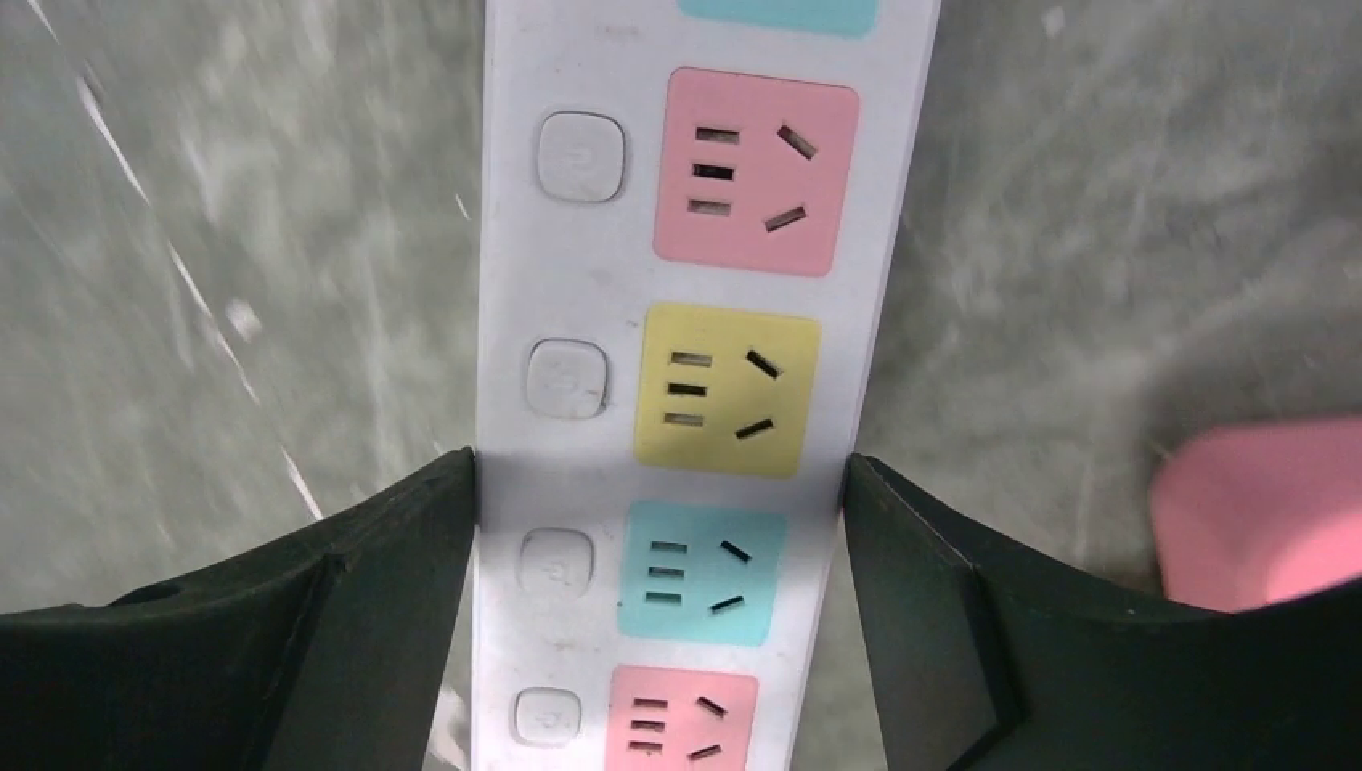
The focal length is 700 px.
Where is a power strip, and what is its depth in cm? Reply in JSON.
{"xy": [702, 121], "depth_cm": 12.1}
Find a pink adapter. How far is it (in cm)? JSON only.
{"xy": [1255, 493], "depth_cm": 12.7}
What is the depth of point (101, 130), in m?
0.17
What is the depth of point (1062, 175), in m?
0.15
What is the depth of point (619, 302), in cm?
13.0
